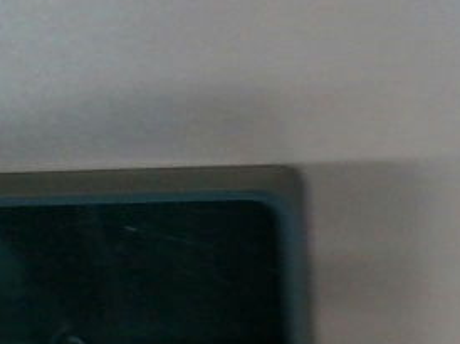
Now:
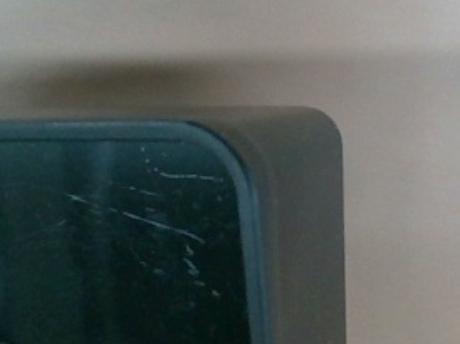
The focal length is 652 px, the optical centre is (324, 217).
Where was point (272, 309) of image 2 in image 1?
moved
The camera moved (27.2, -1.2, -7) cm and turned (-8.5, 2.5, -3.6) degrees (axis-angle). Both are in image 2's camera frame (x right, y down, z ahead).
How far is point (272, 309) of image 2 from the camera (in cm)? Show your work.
Same point in image 1: it moved, so can't triangulate
Depth ≈ 13.4 cm
